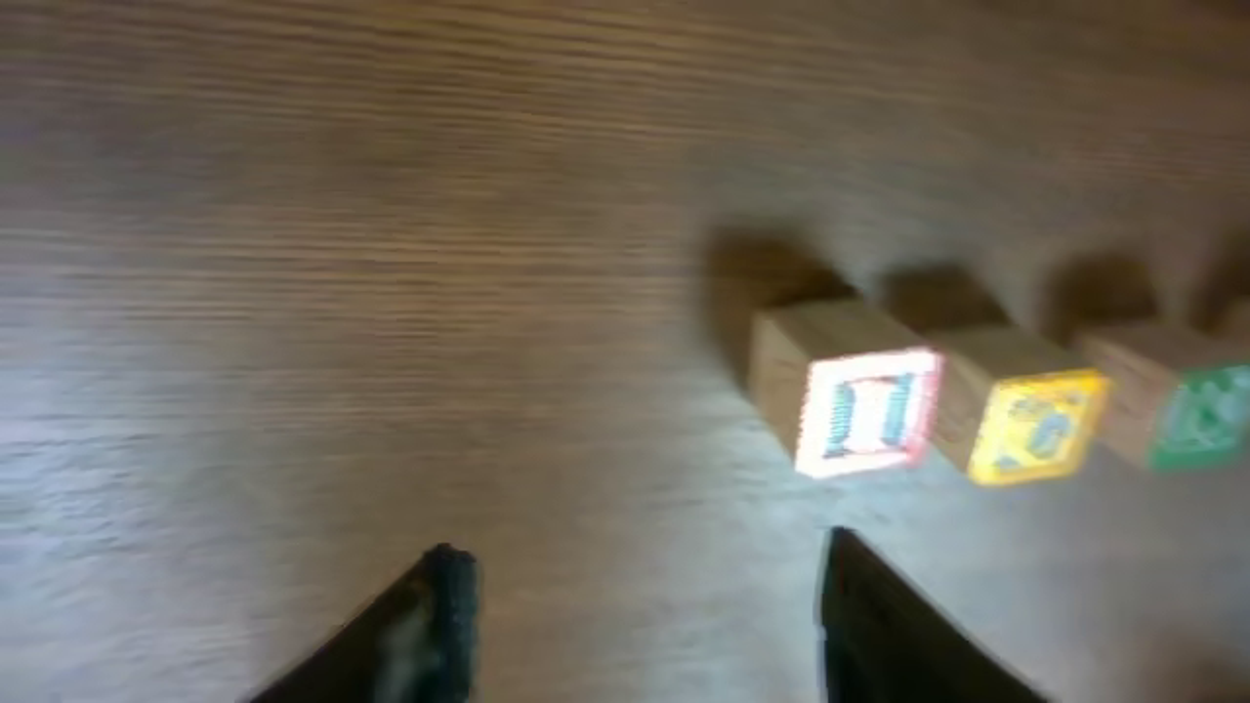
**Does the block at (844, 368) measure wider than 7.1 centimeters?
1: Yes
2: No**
2

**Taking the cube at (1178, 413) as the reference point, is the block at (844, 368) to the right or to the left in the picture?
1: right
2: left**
2

